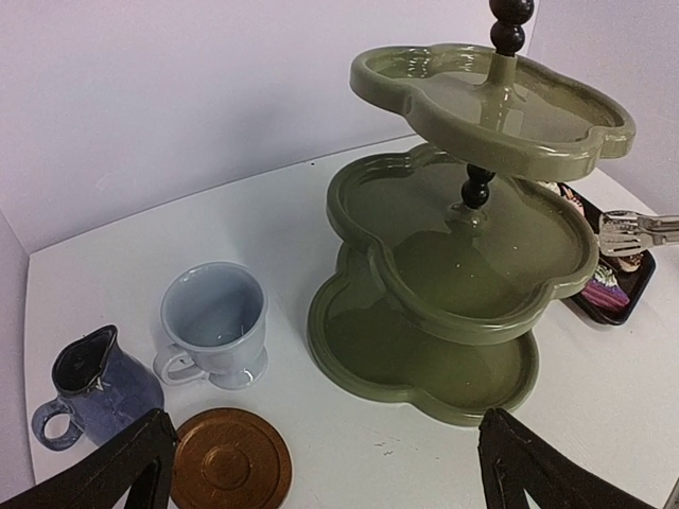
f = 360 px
In this wrist photo, which way must the white cup be shifted sideways to sit at the horizontal centre? Format: JSON

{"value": "right"}

Which sideways direction should the gripper take to line up with the brown saucer at 231,461? Format: JSON

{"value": "left"}

If the gripper travels 5 centimetres the way it's pointing, do its fingertips stop short of the point level with the brown saucer at 231,461? Format: JSON

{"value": true}

Direction in the image for moving the white cup to the brown saucer at 231,461? Answer up or down. Format: JSON

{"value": "down"}

After a forward step of 30 centimetres, would the gripper's fingertips sit short of the white cup? Format: JSON

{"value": false}

